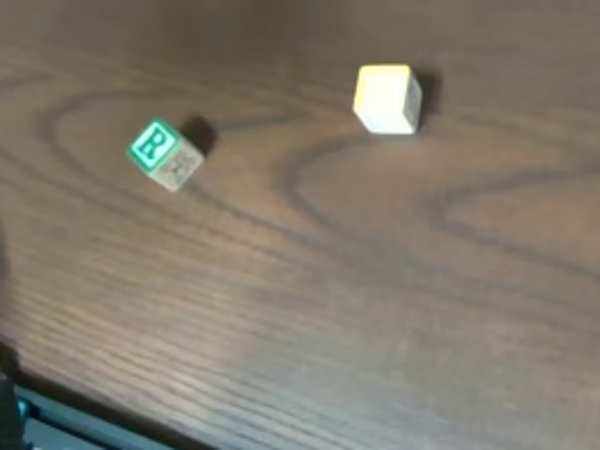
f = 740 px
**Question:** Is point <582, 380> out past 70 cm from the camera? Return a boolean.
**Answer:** False

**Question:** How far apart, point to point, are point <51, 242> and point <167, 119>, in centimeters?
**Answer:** 11.3 cm

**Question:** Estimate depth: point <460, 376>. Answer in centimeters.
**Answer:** 37.8 cm

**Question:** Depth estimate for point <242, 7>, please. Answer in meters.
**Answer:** 0.517 m

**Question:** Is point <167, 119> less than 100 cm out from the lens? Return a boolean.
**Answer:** True

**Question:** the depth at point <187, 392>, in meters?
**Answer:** 0.438 m

